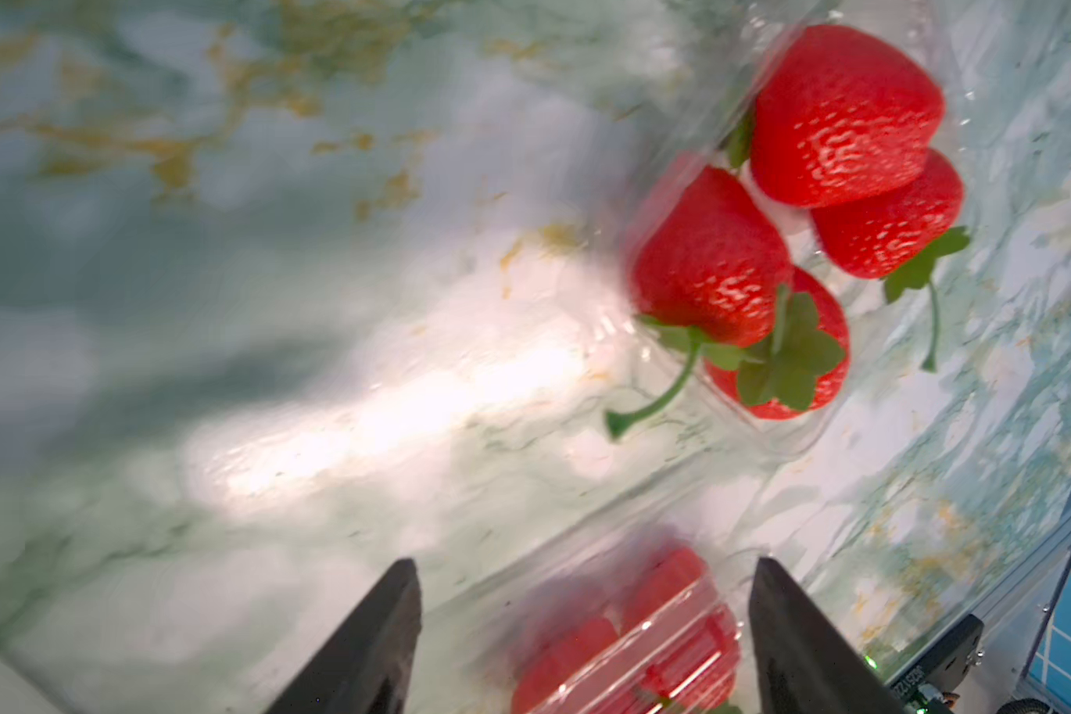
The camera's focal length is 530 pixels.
Could you tell me the width of the red strawberry near (850, 108), in meters?
0.042 m.
Distance of the red strawberry near (850, 108) from the lens, in meters?
0.120 m.
